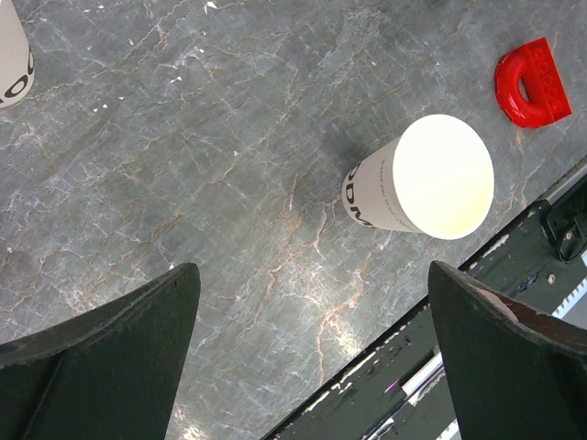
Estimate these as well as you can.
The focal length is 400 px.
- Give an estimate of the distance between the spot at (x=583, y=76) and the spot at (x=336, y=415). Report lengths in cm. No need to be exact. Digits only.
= 52
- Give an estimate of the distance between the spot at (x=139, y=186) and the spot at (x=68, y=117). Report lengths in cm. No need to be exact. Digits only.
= 7
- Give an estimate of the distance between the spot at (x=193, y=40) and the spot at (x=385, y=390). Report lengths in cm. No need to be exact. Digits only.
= 36
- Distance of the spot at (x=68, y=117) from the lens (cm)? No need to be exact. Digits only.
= 30
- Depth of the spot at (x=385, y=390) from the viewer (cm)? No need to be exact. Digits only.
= 37
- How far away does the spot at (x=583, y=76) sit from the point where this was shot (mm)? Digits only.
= 492
